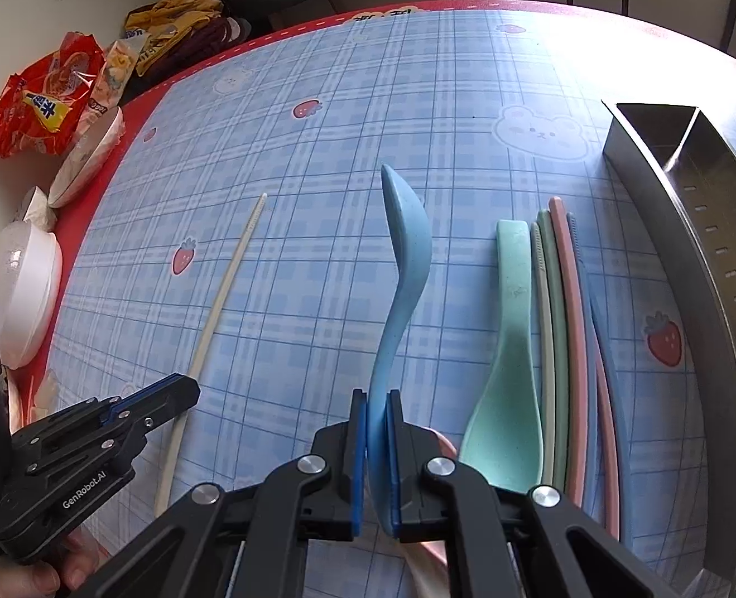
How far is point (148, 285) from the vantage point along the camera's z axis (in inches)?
9.60

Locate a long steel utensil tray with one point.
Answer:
(711, 286)

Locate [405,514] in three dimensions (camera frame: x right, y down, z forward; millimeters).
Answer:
(8, 48, 66)

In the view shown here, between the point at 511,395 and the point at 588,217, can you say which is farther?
the point at 588,217

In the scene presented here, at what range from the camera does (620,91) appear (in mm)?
185

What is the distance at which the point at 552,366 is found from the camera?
138 mm

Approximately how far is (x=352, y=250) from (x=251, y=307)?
71mm

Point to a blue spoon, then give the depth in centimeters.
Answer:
[404,269], 11.7 centimeters

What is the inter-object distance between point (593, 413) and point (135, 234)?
0.382m

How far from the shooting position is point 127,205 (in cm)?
30.7

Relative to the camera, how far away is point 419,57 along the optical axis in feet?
0.827

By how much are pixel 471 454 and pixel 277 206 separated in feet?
0.636

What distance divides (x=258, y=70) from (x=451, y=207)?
316 millimetres

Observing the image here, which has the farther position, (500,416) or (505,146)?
(505,146)

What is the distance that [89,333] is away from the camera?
256 millimetres

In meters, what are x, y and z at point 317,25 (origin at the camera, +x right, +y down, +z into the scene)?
(-0.067, -0.359, 0.341)

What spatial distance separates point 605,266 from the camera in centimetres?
15.0

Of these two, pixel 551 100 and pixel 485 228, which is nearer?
pixel 485 228

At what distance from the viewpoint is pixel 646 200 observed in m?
0.139

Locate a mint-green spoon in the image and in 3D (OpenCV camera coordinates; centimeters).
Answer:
[505,375], at (5.8, 3.2, 13.5)
